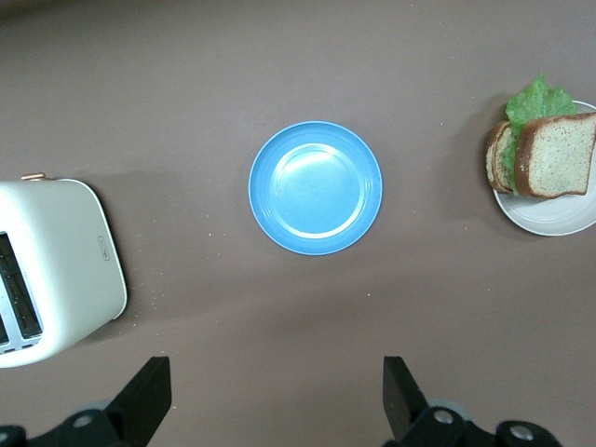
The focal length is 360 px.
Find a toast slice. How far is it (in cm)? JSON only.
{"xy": [555, 144], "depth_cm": 47.1}
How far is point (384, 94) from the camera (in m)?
0.54
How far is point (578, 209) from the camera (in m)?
0.54
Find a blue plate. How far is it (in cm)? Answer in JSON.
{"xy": [315, 182], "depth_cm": 54.8}
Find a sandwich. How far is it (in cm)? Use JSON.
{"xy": [538, 151], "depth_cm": 45.9}
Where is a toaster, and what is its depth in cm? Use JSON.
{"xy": [62, 288], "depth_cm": 43.2}
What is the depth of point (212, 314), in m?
0.59
